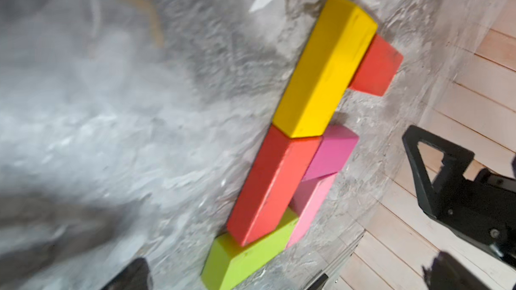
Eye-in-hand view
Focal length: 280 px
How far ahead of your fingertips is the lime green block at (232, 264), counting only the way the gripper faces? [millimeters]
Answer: 33 millimeters from the fingertips.
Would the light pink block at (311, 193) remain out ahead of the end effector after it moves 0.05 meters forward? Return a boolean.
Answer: True
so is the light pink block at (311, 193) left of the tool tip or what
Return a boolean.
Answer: False
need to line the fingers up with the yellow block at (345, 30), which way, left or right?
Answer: From what I can see, right.
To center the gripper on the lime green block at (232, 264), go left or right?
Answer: Hmm, left.
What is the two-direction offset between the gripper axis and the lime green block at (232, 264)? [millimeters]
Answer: Move the gripper 30 millimeters to the left and 45 millimeters down.
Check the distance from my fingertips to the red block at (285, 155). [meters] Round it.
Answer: I estimate 0.05 meters.
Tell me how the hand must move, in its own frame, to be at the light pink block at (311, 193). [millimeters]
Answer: Measured from the fingertips in the gripper's own frame, the light pink block at (311, 193) lies 13 millimeters to the right, 44 millimeters down and 79 millimeters forward.
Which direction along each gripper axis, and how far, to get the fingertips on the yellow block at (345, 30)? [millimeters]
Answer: The fingertips will meet the yellow block at (345, 30) after a gripper-frame move of 22 millimeters to the right, 62 millimeters up and 53 millimeters forward.
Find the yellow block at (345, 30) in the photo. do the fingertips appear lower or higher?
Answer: In the photo, the fingertips appear lower than the yellow block at (345, 30).
